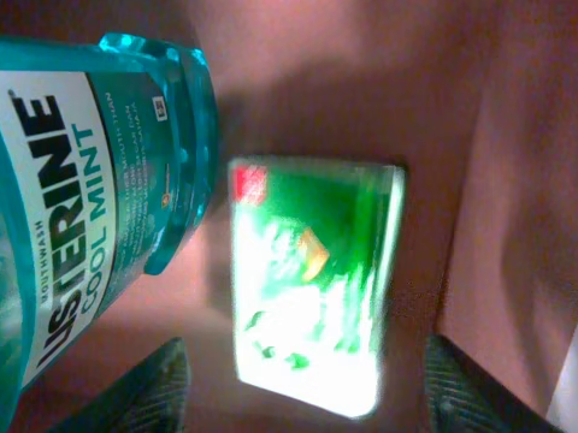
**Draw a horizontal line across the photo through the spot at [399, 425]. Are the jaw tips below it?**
No.

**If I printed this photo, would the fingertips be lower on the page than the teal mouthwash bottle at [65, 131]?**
Yes.

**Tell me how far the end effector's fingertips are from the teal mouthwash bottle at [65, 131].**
Approximately 6.9 centimetres.

